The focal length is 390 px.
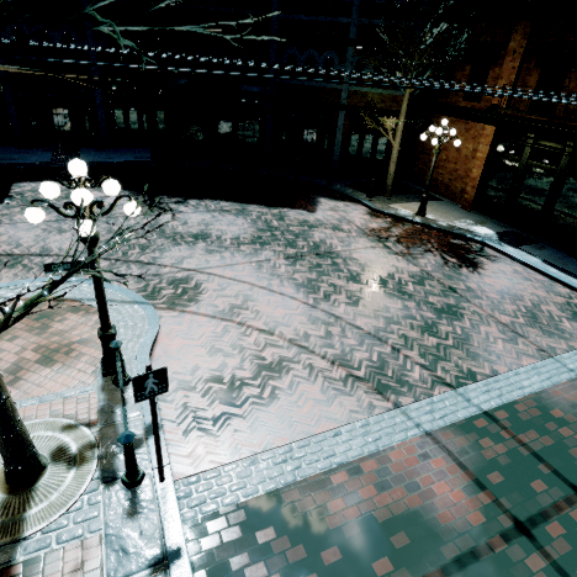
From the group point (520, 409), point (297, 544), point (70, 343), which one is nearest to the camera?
point (297, 544)

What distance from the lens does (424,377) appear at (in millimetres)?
7812

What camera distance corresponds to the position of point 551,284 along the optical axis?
39.0 feet

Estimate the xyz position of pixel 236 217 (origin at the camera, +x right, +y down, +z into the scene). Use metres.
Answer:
(-1.96, -2.66, 14.68)

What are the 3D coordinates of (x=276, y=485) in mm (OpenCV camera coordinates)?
(-167, 2774, 5644)

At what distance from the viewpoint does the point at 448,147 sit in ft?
58.3

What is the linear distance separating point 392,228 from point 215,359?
9686 millimetres

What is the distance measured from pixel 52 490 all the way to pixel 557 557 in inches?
258

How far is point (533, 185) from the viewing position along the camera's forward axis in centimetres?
1460

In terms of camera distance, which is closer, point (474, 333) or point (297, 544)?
point (297, 544)

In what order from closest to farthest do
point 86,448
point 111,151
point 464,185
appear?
1. point 86,448
2. point 464,185
3. point 111,151

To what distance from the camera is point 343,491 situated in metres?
5.64

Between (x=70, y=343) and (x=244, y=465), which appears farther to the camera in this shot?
(x=70, y=343)

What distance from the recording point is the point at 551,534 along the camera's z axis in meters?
5.35

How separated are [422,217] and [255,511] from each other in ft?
44.0

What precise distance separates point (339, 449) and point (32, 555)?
4.10 meters

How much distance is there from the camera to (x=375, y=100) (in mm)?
19341

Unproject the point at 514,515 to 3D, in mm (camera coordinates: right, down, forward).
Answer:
(3135, 3146, 5533)

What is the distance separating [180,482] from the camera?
18.2 feet

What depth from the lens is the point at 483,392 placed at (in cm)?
760

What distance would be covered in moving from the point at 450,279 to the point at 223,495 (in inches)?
352

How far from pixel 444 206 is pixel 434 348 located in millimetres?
10759

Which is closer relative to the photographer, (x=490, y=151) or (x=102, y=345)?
(x=102, y=345)
